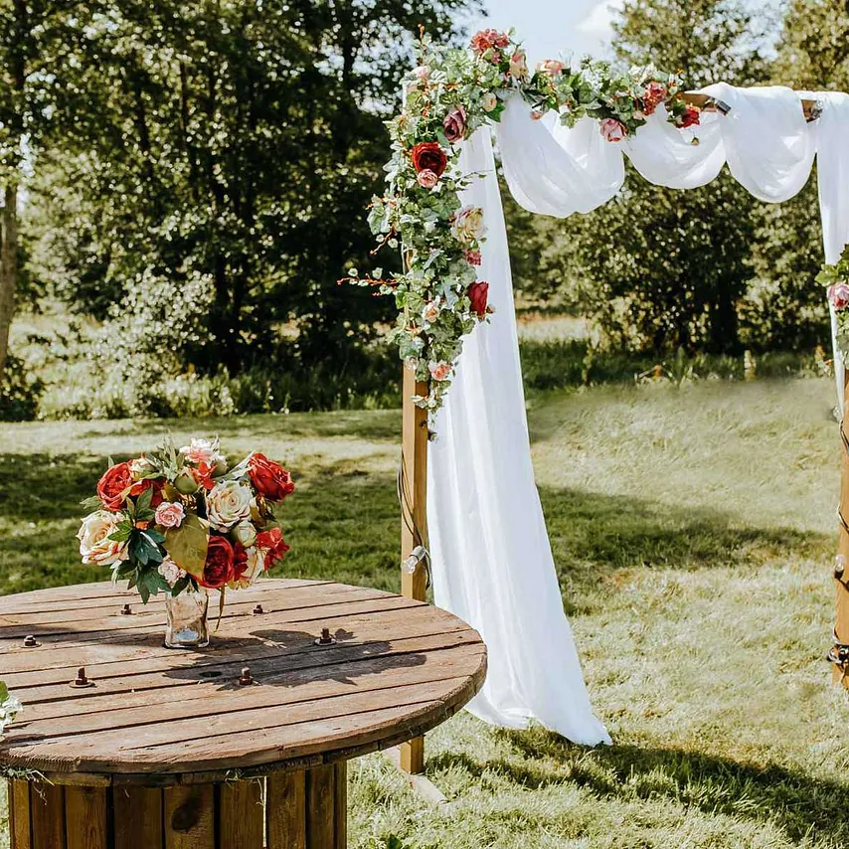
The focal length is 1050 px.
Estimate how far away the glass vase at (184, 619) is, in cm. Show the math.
Edges: (189, 591), (188, 648)
True size ≈ 12.8 cm
Apparent size = sqrt((189 - 188)^2 + (648 - 591)^2) = 57 px
Distance = focal length * true size / apparent size = 1050 * 12.8 / 57 = 235.8 cm
